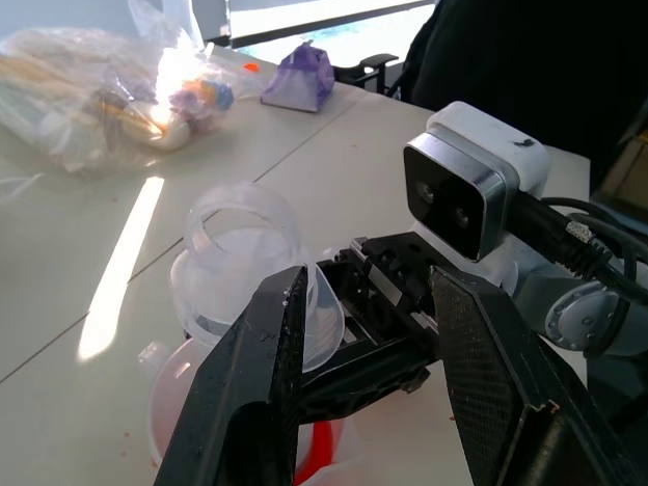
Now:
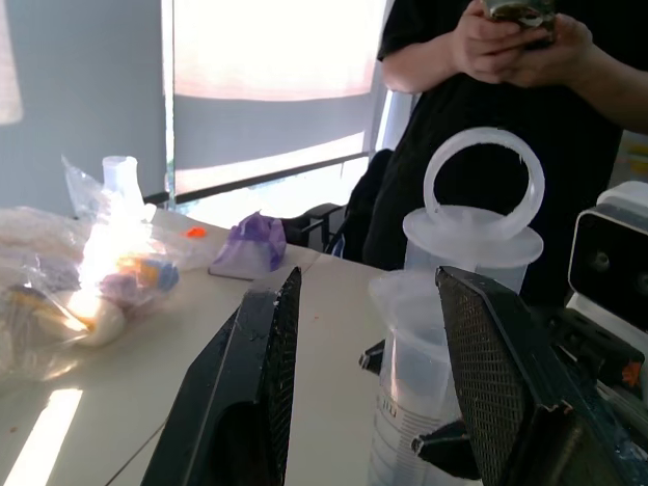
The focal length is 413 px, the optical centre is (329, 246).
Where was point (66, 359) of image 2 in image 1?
[147, 157]
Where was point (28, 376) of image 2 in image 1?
[120, 165]
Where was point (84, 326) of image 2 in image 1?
[158, 130]
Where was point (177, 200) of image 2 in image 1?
[233, 45]
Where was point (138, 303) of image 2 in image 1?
[200, 116]
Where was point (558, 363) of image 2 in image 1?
on the gripper
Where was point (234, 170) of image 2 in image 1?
[289, 14]
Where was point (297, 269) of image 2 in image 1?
on the gripper
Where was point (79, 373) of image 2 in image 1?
[158, 168]
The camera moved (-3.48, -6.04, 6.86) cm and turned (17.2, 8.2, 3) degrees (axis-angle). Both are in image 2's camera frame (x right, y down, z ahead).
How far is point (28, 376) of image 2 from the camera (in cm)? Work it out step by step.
Same point in image 1: (120, 165)
Lens distortion: small
Without the rotation = (120, 165) rotated by (-17.2, -8.2, -3) degrees = (41, 302)
Shift in y = 302 - 376 = -74 px
Pixels from centre = 302 - 246 = 56 px
Depth = (focal length * move down - pixels from centre * move ahead) / shift = (413 * (-6.04) - 56 * 6.86) / (-74) = (-2494.52 - 384.16) / (-74) = -2878.68 / (-74) = 38.9 cm
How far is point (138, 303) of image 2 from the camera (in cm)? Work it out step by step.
Same point in image 1: (200, 116)
Lens distortion: small
Without the rotation = (200, 116) rotated by (-17.2, -8.2, -3) degrees = (135, 249)
Shift in y = 249 - 303 = -54 px
Pixels from centre = 249 - 246 = 3 px
Depth = (focal length * move down - pixels from centre * move ahead) / shift = (413 * (-6.04) - 3 * 6.86) / (-54) = (-2494.52 - 20.58) / (-54) = -2515.1 / (-54) = 46.6 cm
